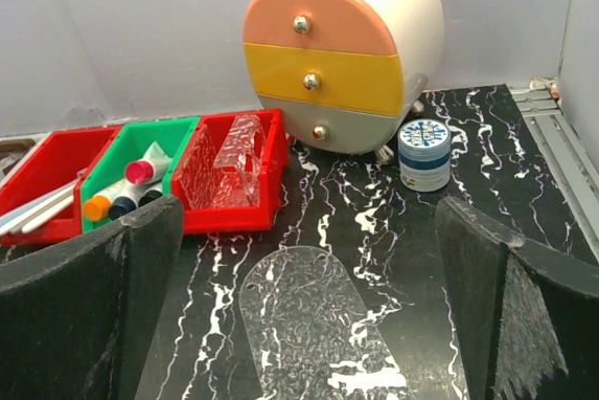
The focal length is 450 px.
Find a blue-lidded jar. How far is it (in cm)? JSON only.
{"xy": [422, 137], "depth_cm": 55.0}
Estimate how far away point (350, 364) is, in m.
0.410
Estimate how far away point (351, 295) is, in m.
0.469
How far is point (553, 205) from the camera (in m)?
0.525
